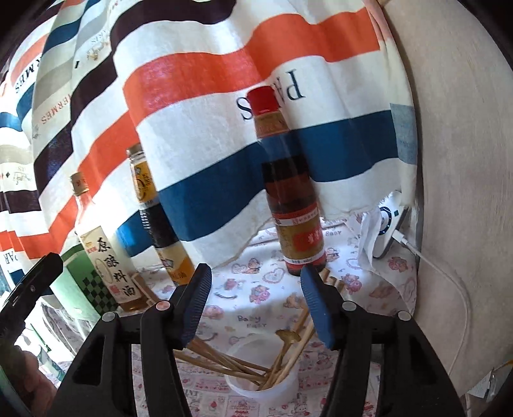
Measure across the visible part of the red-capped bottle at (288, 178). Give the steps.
True span ≈ 5.9 cm
Endpoints: (264, 186), (308, 173)
Span in pixels = √((308 - 264)² + (186 - 173)²) = 46 px
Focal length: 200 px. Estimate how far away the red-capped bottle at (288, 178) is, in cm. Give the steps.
Distance = focal length × true span / span in pixels = 200 × 5.9 / 46 = 25.7 cm
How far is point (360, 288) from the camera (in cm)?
22.0
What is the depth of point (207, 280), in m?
0.108
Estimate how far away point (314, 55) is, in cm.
14.8
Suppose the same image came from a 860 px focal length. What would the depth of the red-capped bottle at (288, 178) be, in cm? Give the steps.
Distance = focal length × true span / span in pixels = 860 × 5.9 / 46 = 110.3 cm
